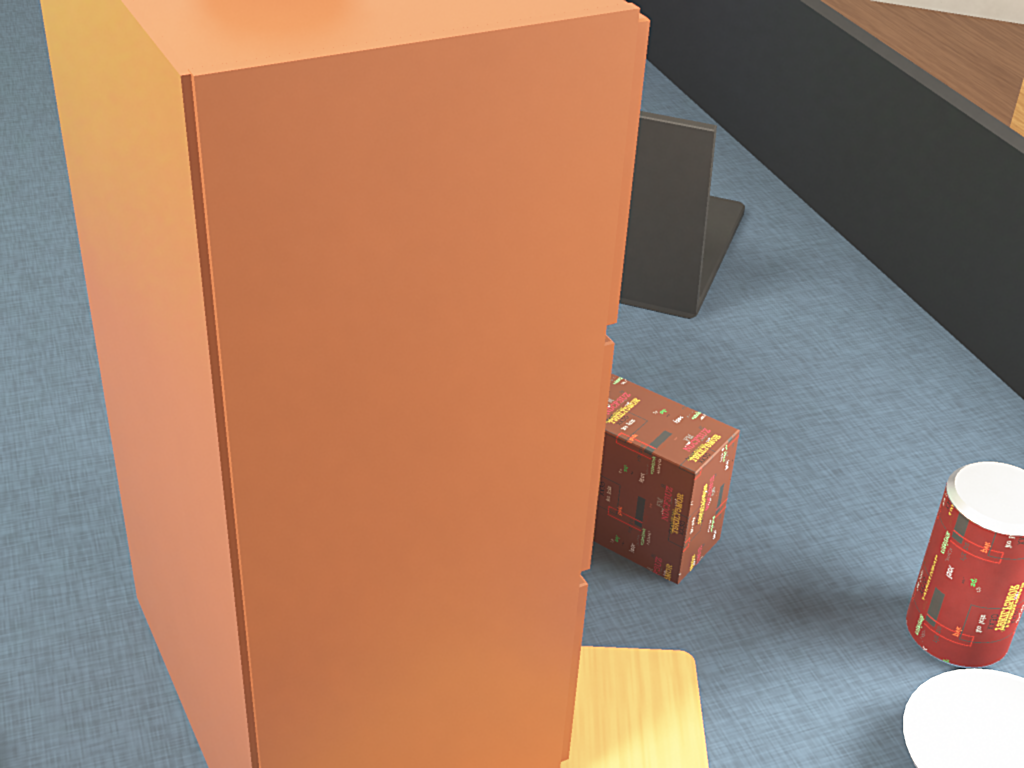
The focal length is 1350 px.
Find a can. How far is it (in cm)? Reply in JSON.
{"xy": [972, 569], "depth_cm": 81.0}
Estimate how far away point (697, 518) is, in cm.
88.8
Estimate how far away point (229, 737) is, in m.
0.673
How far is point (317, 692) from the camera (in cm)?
62.4
